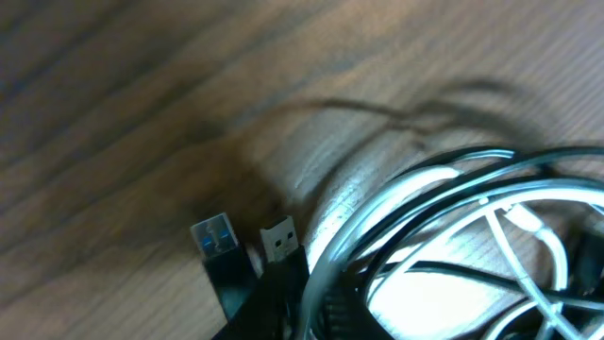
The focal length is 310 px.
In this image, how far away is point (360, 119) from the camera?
4.28 inches

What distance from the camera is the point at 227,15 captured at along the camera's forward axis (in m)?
0.095

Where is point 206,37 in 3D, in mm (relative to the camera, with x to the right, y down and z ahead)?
(-31, -41, 95)

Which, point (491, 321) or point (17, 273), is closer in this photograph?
point (17, 273)

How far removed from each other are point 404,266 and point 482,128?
0.061m

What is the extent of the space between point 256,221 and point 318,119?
0.139ft

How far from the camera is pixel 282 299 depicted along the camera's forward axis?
0.080 metres

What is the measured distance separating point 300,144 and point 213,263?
0.050 metres

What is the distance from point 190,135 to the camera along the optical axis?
0.330 ft

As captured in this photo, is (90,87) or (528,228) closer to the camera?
(90,87)

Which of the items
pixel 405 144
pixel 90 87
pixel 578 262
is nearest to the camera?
pixel 90 87

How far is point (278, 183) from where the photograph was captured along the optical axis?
0.357 ft

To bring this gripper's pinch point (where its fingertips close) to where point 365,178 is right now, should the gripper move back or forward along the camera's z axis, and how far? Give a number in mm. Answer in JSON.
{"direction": "forward", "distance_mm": 19}

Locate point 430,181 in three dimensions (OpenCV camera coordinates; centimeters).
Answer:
(4.6, 0.4, 11.1)

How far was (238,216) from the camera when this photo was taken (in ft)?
0.357

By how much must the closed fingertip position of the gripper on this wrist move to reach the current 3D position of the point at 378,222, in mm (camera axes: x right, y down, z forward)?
(26, -16, 8)

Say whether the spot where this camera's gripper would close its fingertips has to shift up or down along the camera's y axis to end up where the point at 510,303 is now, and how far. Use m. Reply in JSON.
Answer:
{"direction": "down", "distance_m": 0.027}

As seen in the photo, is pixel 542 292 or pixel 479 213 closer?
pixel 479 213

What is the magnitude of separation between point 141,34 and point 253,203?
6.4 centimetres

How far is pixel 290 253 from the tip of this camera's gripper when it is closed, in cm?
1.4

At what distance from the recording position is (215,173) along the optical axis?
104 mm

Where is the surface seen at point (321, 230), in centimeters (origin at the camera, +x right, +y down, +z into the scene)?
(0.6, 2.3, 11.5)

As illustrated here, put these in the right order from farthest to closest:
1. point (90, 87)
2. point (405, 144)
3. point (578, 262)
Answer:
point (578, 262) → point (405, 144) → point (90, 87)

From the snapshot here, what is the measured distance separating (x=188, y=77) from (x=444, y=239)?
0.362ft

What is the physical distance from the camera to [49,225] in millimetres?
99

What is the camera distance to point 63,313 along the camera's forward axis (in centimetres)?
10.6

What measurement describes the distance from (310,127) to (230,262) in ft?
0.177
